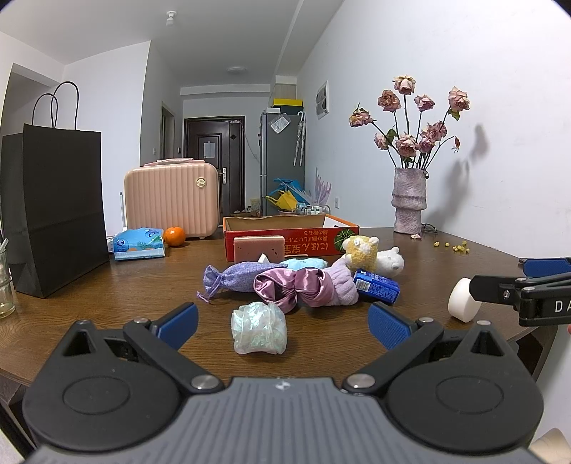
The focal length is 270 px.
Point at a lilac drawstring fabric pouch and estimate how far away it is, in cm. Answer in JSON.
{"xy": [238, 277], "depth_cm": 38.9}
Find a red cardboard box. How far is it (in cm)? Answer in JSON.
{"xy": [320, 234], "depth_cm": 61.5}
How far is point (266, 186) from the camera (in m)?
3.317
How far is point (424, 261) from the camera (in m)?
0.581
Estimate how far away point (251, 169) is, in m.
4.914
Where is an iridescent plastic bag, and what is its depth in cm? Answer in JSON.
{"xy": [258, 324], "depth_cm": 25.4}
